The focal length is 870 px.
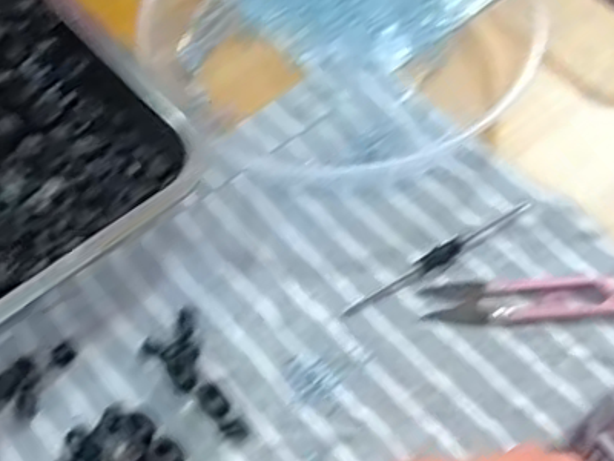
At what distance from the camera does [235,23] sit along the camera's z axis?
53.3 cm

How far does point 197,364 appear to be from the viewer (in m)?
0.427

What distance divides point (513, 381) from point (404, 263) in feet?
0.264

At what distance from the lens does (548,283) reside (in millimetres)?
448

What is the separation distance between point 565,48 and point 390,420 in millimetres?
267

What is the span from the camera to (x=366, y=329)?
440mm

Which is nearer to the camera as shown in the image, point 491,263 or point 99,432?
point 99,432

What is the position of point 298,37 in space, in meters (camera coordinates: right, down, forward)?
(-0.006, -0.119, 0.532)

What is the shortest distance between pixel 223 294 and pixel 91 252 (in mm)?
70

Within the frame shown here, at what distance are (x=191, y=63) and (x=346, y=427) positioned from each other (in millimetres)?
235

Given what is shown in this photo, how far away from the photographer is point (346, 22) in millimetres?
537

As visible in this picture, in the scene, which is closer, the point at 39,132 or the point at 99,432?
the point at 99,432

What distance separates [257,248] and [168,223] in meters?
0.051

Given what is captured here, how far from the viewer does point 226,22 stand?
0.529 metres

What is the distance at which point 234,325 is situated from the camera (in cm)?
43.9

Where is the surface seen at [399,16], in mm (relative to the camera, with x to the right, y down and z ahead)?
(57, -133, 538)

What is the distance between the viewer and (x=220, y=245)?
46.4 cm

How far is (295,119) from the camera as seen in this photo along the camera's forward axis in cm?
50.3

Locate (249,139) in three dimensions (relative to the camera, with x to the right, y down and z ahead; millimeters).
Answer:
(-34, -53, 497)

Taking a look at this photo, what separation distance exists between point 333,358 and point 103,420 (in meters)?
0.114
